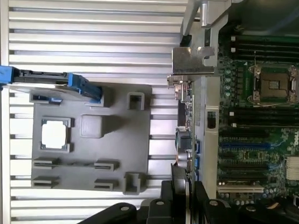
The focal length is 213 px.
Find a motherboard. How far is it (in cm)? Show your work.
Location: (274, 120)
Edge pixels: (278, 37), (278, 196)
Apparent span = 196 - 37 = 159 px
True span ≈ 30.3 cm
Distance = focal length × true span / apparent span = 213 × 30.3 / 159 = 40.6 cm
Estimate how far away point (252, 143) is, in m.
0.398
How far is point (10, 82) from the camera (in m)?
0.244
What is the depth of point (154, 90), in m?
0.414
